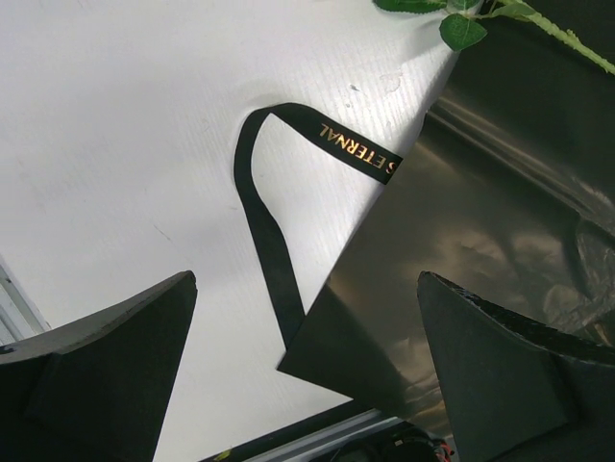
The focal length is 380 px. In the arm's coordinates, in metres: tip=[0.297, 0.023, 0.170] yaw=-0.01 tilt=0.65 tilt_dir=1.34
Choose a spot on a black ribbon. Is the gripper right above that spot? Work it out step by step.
Black ribbon: at (351, 148)
Where the gripper would land: (274, 209)
Offset right in the image: about 0.061 m
Offset up in the image: about 0.047 m
Image right, in the arm's axes = (cos(yaw), sin(yaw)) = (cos(-0.01), sin(-0.01)) = (1.000, -0.010)
Image up, in the arm's axes = (-sin(yaw), cos(yaw)) = (0.010, 1.000)
Move = offset right * image right + offset up * image up = 0.061 * (1.000, -0.010) + 0.047 * (0.010, 1.000) = (0.061, 0.046) m
New position = tip + move = (0.297, 0.023) + (0.061, 0.046) = (0.358, 0.069) m
Length of the move = sqrt(0.061^2 + 0.046^2) = 0.076 m
Lined up (within 0.02 m)? 0.076 >= 0.02, so no
